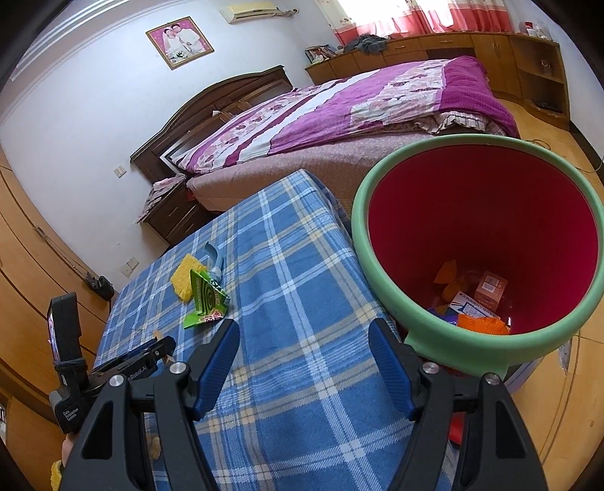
Estimate the true distance between the spot at pixel (114, 319) and the bin at pixel (377, 211).
Answer:
582 millimeters.
What depth would a depth sensor at the camera report for the bin at pixel (377, 211)?
Answer:
212 millimeters.
Report the depth value at the spot at pixel (333, 434).
Answer:
115 millimeters.
what depth is the spot at pixel (168, 192) at
Answer:
1504 millimeters.
In this picture, how far from the camera is the spot at pixel (348, 370)?
Answer:
141 millimeters.
Is the spot at pixel (114, 319) more distant from the camera than 200 millimeters?
Answer:
Yes.
